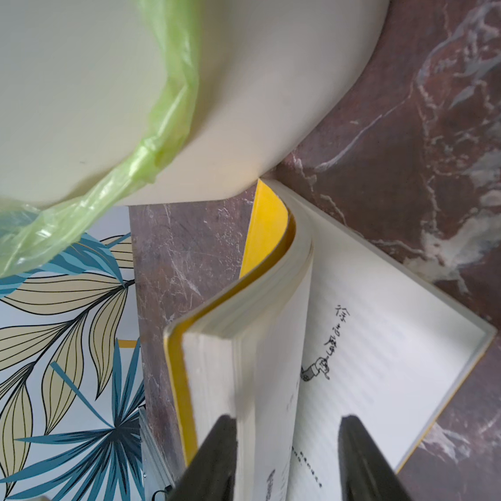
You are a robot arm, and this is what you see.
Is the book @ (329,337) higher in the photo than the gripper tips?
yes

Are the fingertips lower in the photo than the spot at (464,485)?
no

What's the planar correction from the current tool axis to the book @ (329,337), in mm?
right 24, down 24

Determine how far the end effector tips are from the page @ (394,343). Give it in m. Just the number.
0.066

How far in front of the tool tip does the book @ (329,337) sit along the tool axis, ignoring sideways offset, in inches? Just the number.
2.8

